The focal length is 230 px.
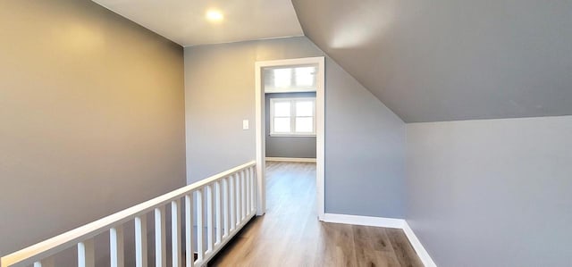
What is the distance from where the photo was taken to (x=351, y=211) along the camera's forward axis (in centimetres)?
256

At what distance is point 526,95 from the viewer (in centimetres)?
72

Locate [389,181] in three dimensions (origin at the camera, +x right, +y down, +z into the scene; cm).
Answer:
(110, 52, 246)

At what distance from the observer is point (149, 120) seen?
2451 mm

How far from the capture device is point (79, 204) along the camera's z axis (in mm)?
1818

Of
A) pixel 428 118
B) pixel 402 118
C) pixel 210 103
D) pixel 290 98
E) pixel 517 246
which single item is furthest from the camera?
pixel 290 98

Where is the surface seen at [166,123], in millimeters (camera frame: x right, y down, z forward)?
(-1377, -113, 2652)

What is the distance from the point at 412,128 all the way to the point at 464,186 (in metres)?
1.00

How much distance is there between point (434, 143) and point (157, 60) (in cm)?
277

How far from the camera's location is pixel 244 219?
8.00 ft

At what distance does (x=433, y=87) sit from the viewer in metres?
1.14

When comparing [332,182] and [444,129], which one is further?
[332,182]

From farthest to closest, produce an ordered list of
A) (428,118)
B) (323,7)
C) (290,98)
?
(290,98), (428,118), (323,7)

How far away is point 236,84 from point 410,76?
6.54 feet

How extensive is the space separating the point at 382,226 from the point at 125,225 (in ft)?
8.53

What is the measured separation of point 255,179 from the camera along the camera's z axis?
2727 mm

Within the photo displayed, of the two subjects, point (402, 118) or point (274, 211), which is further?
point (274, 211)

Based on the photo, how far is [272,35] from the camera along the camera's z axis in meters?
2.55

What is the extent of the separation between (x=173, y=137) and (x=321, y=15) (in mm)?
2162

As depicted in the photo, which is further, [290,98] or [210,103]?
[290,98]

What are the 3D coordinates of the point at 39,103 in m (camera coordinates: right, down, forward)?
(-1.67, -0.21, 1.56)

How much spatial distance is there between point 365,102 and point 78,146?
2610 mm

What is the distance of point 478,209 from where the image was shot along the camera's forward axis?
3.70 ft
